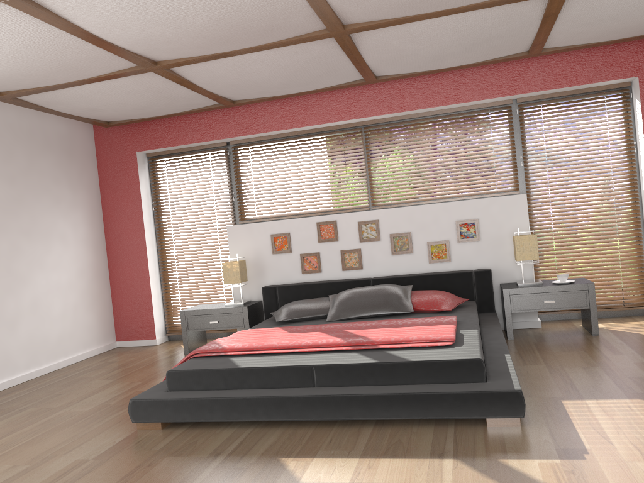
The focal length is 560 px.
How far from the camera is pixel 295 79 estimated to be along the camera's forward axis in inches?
182

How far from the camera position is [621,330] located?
14.9ft

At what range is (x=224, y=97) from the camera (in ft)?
17.0

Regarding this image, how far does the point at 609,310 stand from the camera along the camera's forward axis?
16.6 feet

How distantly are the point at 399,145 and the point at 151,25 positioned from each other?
2.89 metres

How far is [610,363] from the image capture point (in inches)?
143

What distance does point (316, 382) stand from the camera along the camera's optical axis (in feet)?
10.2

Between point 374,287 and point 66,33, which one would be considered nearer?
point 66,33

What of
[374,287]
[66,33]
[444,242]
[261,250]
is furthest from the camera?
[261,250]

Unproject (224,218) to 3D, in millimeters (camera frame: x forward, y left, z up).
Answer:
(5983, 1042, 246)

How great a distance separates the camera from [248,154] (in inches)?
233

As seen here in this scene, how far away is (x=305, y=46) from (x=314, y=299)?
83.4 inches

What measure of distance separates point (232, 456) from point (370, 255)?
2.92 meters

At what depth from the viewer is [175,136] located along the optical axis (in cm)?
590

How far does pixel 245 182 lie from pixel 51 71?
2.39 metres

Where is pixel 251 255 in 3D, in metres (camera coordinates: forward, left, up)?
(5.64, 0.72, -0.14)

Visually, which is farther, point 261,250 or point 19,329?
point 261,250

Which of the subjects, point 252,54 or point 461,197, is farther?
point 461,197

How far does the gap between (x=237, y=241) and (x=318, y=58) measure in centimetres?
217

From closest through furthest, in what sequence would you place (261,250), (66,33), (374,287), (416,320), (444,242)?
(66,33), (416,320), (374,287), (444,242), (261,250)

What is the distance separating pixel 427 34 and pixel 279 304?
2778mm

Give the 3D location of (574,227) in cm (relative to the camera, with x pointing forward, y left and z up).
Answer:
(514, -233, 12)

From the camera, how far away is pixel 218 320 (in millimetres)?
5280
